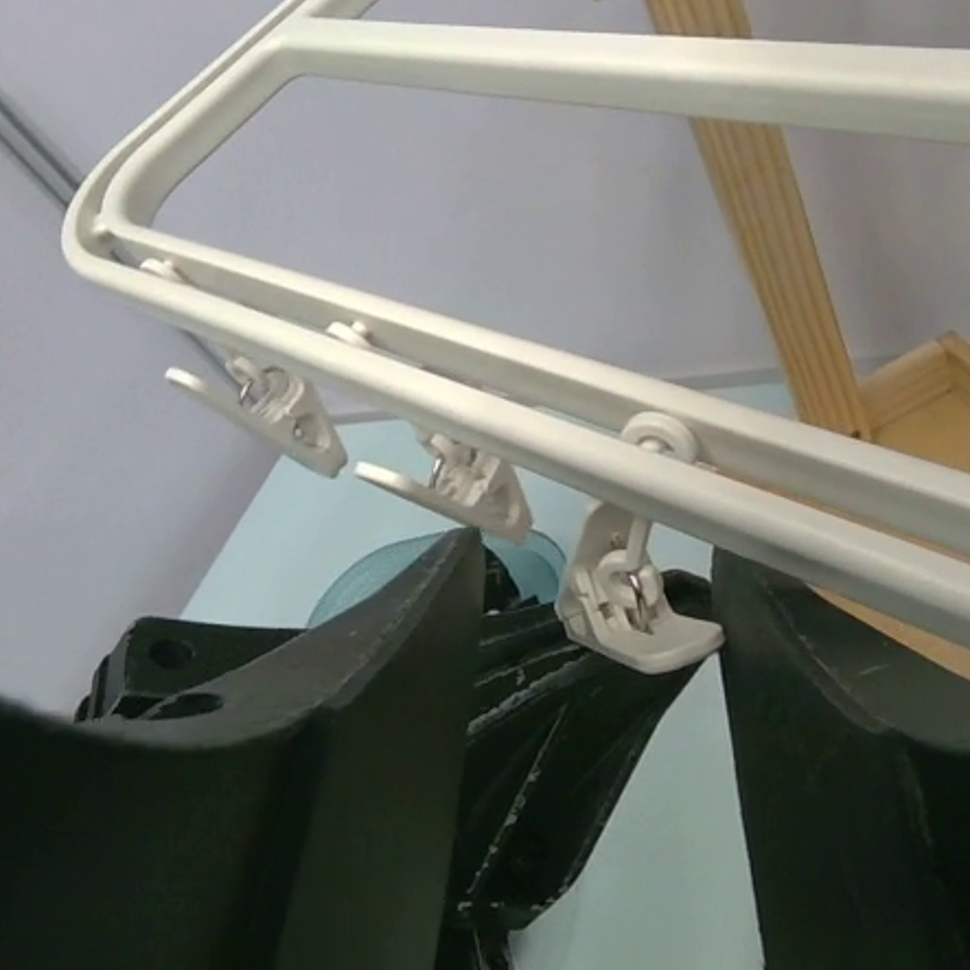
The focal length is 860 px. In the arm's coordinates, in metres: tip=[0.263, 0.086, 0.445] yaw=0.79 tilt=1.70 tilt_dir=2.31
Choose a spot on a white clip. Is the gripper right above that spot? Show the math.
White clip: pixel (616, 609)
Where the gripper would land: (596, 546)
Gap right in the picture ≈ -0.001 m
Gap up in the picture ≈ -0.006 m
Picture right, in the arm's axes = (cos(yaw), sin(yaw)) = (cos(0.79), sin(0.79)) = (0.704, 0.710)
Picture up, in the arm's axes = (-sin(yaw), cos(yaw)) = (-0.710, 0.704)
Move = gap right * picture right + gap up * picture up = -0.001 * (0.704, 0.710) + (-0.006) * (-0.710, 0.704) = (0.004, -0.005) m
New position = tip + move = (0.263, 0.086) + (0.004, -0.005) = (0.267, 0.081) m
Length of the move = sqrt(0.004^2 + (-0.005)^2) = 0.006 m
Lined up (within 0.02 m)? 0.006 < 0.02, so yes
